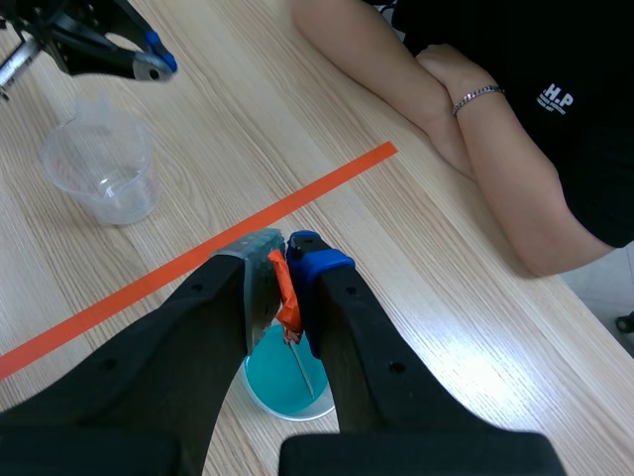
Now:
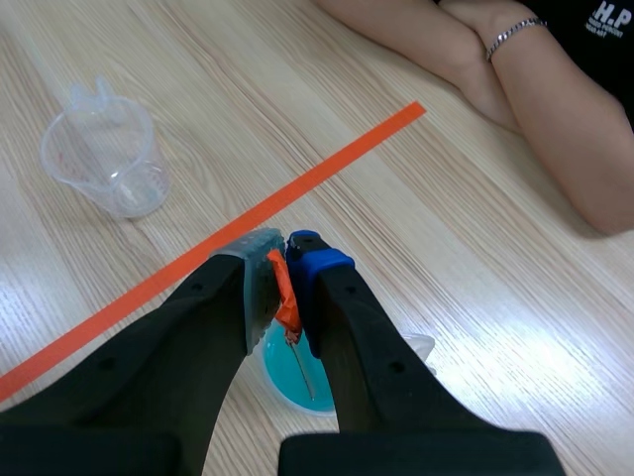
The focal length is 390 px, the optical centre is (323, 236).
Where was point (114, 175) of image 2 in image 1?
[103, 181]
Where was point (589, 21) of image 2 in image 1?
[540, 97]
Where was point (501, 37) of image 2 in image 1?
[466, 97]
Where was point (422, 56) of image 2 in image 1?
[398, 102]
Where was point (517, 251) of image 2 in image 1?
[464, 284]
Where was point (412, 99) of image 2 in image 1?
[386, 139]
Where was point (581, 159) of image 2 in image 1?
[522, 211]
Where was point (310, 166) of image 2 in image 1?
[290, 191]
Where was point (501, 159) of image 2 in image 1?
[458, 201]
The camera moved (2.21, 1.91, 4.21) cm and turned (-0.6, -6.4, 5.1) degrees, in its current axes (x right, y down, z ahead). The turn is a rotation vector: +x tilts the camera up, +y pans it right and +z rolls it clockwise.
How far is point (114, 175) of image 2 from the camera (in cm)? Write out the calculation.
Same point in image 1: (103, 181)
Lens distortion: small
Corrected for the turn = (103, 181) rotated by (0.6, 6.4, -5.1) degrees = (153, 197)
Disparity in x = 153 - 114 = 39 px
Pixels from centre = 153 - 323 = -170 px
Depth = (focal length · move right - pixels from centre · move ahead) / disparity = (390 · 2.21 - (-170) · 4.21) / 39 = (861.9 - (-715.7)) / 39 = 1577.6 / 39 = 40.5 cm
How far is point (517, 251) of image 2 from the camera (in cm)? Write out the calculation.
Same point in image 1: (464, 284)
Lens distortion: small
Corrected for the turn = (464, 284) rotated by (0.6, 6.4, -5.1) degrees = (519, 267)
Disparity in y = 267 - 251 = 16 px
Pixels from centre = 267 - 236 = 31 px
Depth = (focal length · move down - pixels from centre · move ahead) / disparity = (390 · 1.91 - 31 · 4.21) / 16 = (744.9 - 130.51) / 16 = 614.39 / 16 = 38.4 cm
